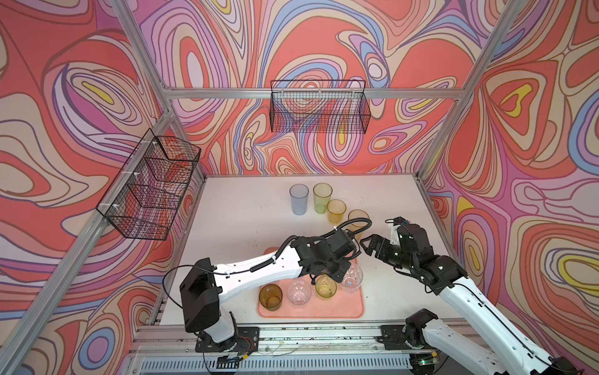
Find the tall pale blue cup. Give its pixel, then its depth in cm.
(299, 192), 104.3 cm
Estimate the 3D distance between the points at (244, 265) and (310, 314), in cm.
46.2
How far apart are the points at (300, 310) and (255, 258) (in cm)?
43.6
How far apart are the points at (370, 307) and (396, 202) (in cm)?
52.3
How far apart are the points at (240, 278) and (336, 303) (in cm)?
50.8
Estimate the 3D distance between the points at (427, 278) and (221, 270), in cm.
45.4
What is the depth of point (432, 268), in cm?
52.6
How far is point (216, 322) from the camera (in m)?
0.47
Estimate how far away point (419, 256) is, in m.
0.56
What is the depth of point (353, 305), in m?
0.82
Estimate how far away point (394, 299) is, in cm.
83.6
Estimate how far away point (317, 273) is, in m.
0.54
